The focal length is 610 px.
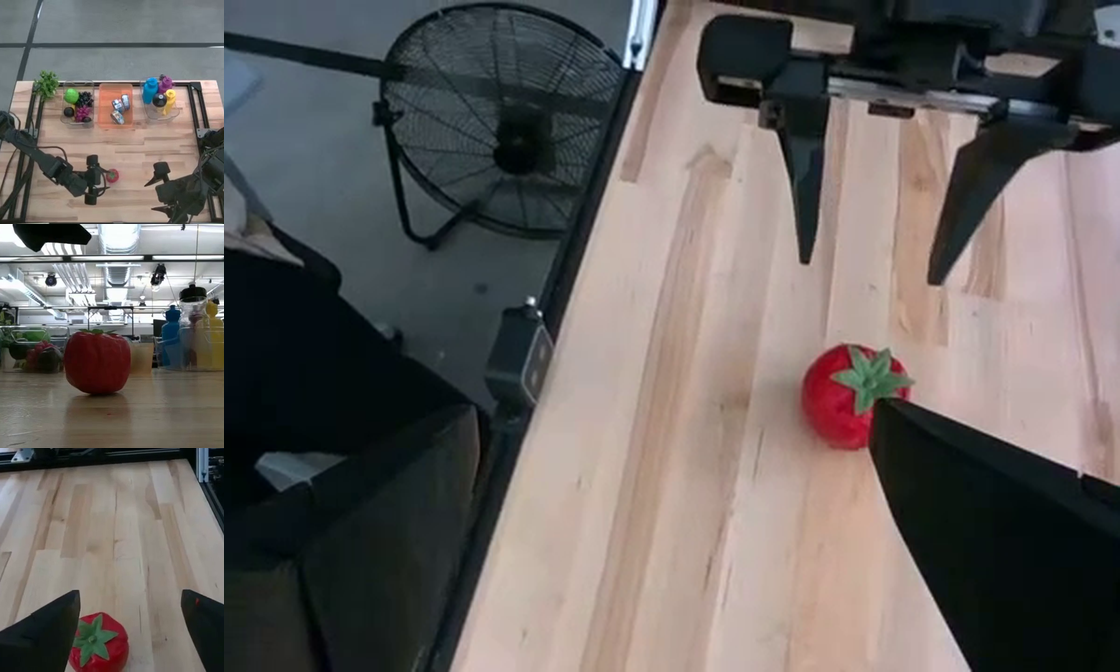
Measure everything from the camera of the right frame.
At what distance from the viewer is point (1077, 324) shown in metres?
0.463

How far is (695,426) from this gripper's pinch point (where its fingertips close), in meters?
0.302

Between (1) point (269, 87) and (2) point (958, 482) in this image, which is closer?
(2) point (958, 482)

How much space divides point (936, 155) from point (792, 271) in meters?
0.179

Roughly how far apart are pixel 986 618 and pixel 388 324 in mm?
1437

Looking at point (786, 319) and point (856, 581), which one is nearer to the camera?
point (856, 581)

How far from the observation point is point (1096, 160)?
0.537m

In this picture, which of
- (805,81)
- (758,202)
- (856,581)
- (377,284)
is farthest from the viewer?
(377,284)

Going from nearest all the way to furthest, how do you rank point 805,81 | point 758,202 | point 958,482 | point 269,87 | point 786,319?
1. point 958,482
2. point 805,81
3. point 786,319
4. point 758,202
5. point 269,87

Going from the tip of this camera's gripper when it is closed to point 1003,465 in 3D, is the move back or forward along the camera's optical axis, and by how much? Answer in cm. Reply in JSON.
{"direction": "back", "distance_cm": 2.8}

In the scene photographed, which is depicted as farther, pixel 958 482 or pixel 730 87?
pixel 730 87

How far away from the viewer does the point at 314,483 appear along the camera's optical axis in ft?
0.232

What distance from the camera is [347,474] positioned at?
2.89 inches

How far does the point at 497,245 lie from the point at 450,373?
0.344m

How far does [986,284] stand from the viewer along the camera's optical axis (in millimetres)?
473

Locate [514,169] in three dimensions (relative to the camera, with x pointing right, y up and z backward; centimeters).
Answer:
(-32.7, 34.5, -123.0)

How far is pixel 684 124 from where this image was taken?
1.720 feet

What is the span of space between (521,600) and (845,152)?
42.5cm

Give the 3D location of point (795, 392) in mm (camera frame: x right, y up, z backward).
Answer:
(84, -39, -424)

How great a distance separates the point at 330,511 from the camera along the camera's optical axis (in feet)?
0.209

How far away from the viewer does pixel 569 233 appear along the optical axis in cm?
46.8

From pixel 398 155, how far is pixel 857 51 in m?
1.191

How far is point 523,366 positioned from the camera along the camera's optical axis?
36.2 centimetres

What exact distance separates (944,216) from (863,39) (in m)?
0.088

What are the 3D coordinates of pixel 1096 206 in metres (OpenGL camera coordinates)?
(0.345, 0.106, -0.514)

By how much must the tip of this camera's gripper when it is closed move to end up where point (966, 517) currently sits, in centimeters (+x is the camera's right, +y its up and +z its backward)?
(3.7, -0.7, 2.5)

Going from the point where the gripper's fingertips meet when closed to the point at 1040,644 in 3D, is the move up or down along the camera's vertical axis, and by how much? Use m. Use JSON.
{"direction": "down", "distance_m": 0.018}
